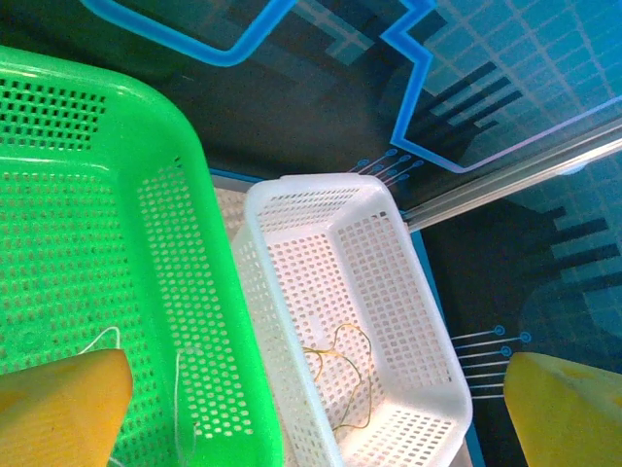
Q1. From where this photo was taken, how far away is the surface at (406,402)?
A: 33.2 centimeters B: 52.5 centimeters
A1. B

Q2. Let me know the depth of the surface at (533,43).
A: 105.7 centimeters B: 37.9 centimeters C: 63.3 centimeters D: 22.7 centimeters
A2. B

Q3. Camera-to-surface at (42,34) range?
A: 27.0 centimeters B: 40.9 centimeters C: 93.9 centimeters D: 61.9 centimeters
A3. A

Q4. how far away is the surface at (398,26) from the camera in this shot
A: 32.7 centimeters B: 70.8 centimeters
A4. A

